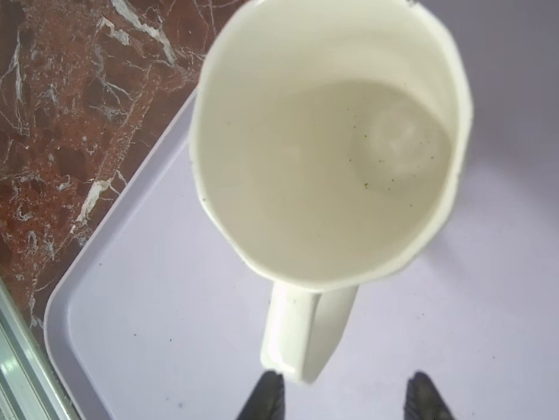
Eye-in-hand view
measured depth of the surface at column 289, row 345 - 12.8 centimetres
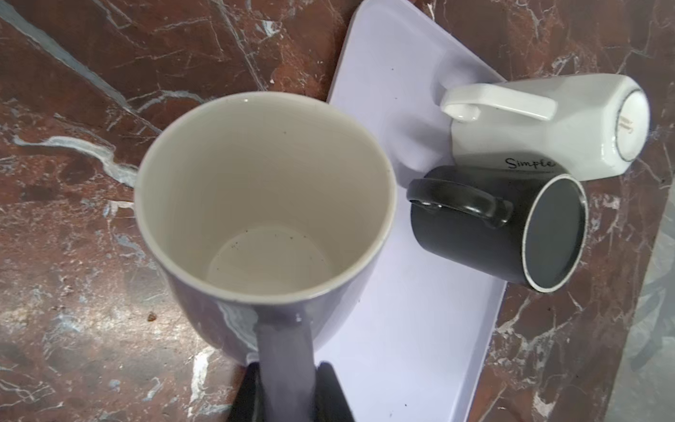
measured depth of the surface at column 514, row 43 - 35.5 centimetres
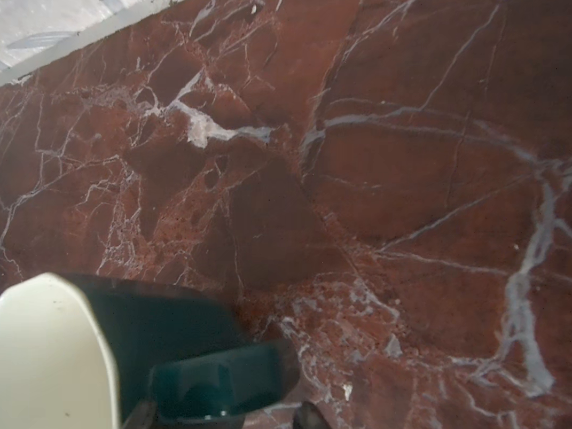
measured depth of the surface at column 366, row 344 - 17.9 centimetres
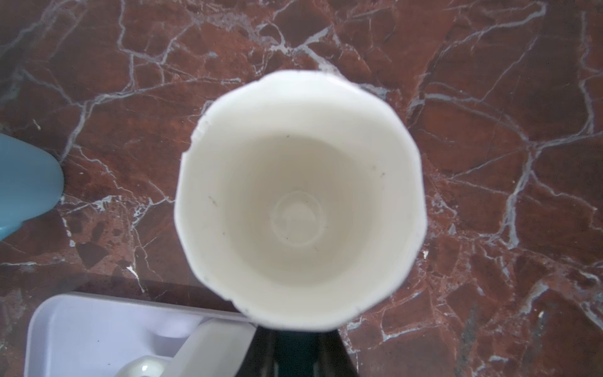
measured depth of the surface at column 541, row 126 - 17.7 centimetres
